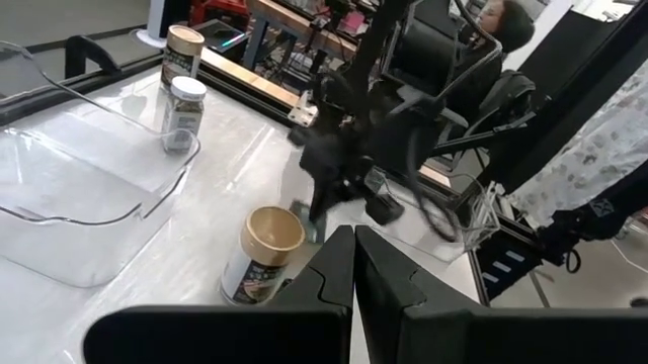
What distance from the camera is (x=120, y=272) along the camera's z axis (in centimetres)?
33.5

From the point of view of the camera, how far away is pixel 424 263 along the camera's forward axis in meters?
0.563

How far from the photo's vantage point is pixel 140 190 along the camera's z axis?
424mm

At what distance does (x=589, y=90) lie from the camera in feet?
1.840

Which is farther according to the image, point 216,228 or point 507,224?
point 507,224

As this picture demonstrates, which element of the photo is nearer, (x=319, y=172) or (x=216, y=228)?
(x=319, y=172)

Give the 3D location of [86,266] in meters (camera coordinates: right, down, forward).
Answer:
(-0.241, 0.082, 0.326)

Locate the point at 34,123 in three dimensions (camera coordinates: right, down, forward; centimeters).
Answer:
(-38.3, -8.1, 42.8)

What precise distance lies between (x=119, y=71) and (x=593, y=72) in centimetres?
81.4

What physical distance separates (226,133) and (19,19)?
2.612 m

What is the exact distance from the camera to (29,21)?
2.180m

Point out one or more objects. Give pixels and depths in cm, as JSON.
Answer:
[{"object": "tan-lidded jar", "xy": [265, 253], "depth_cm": 30.0}]

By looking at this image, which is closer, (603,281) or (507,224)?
(507,224)

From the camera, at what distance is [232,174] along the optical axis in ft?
1.721

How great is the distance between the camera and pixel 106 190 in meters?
0.402

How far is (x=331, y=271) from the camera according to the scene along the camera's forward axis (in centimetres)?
7.1

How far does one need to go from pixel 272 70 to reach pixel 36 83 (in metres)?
2.098

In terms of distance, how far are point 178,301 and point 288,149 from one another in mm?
373
